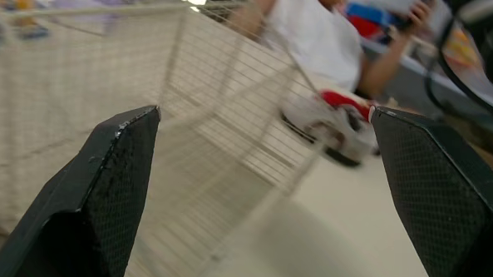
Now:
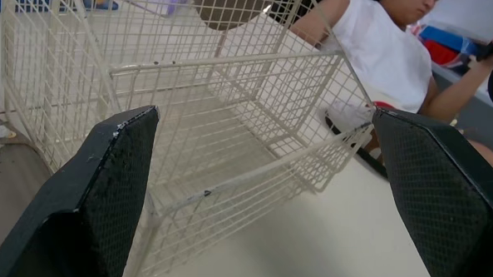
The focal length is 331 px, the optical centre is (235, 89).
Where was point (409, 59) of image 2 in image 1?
[340, 38]
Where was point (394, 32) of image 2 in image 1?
[324, 15]
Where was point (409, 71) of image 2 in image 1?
[342, 49]
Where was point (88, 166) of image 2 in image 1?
on the gripper
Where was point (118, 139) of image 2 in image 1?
on the gripper
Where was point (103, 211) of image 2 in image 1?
on the gripper
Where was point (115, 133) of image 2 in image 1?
on the gripper
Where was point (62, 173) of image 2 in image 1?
on the gripper
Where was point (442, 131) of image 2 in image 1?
on the gripper
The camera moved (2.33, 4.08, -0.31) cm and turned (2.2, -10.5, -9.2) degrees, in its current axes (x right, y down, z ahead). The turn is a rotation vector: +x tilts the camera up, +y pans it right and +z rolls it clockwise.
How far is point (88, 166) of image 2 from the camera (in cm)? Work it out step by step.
In image 1: it moves with the camera, so can't triangulate
Depth by eye ≈ 6.3 cm
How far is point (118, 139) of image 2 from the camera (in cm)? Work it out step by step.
In image 1: it moves with the camera, so can't triangulate
Depth by eye ≈ 7.2 cm
